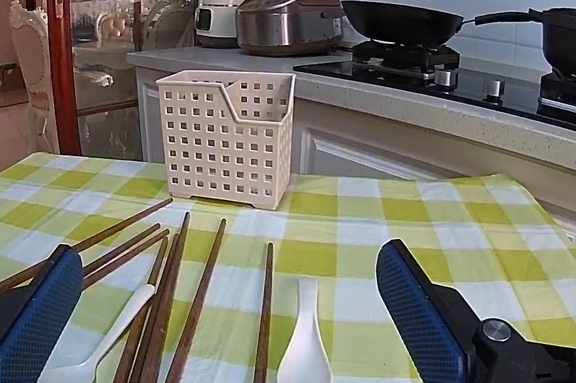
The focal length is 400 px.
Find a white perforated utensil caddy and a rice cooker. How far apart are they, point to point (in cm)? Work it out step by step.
White perforated utensil caddy: pixel (227, 124), depth ≈ 44.5 cm
Rice cooker: pixel (216, 6), depth ≈ 140.7 cm
Difference in the image plane ≈ 47.6 cm
Depth difference = 140.7 − 44.5 = 96.2 cm
Total distance = √(difference in the image plane² + depth difference²) = √(47.6² + 96.2²) = 107.3 cm
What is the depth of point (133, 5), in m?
1.569
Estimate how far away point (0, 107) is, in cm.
430.0
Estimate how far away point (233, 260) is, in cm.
37.2
